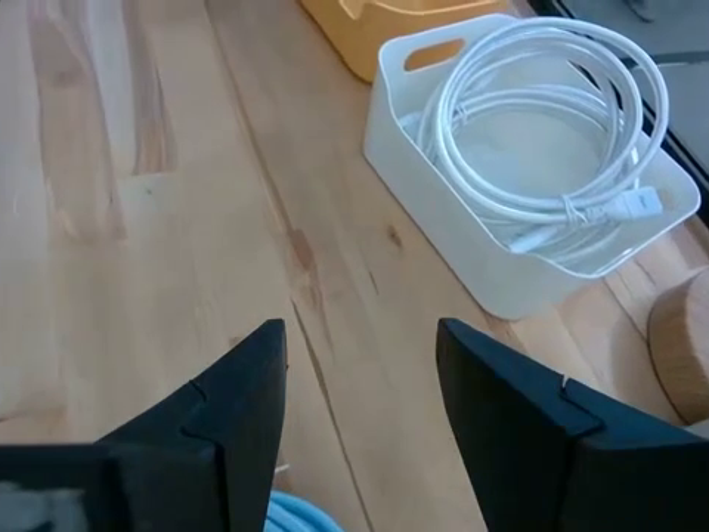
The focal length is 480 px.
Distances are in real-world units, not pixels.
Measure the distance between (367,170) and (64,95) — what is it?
227 mm

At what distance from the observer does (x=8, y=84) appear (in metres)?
0.33

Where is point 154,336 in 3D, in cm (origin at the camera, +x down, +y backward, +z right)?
(4.0, -26.7, -11.4)

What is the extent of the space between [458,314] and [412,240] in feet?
0.20

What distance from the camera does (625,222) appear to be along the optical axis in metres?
0.30

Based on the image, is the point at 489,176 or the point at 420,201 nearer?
the point at 420,201

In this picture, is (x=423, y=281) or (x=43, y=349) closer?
(x=43, y=349)

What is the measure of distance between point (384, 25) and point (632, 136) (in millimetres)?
182

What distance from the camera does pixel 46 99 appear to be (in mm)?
329

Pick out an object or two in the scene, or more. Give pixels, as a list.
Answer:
- white cable (551, 120)

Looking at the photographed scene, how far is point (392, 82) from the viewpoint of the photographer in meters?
0.34

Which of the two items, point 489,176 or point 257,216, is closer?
point 257,216

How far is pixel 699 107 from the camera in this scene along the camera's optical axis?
7.189 feet

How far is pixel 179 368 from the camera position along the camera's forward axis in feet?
0.86

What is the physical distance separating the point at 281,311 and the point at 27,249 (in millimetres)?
156

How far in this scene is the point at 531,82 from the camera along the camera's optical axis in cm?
36.9

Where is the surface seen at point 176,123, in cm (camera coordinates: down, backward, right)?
(-10.5, -34.5, -13.1)

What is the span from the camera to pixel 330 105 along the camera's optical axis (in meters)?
0.39
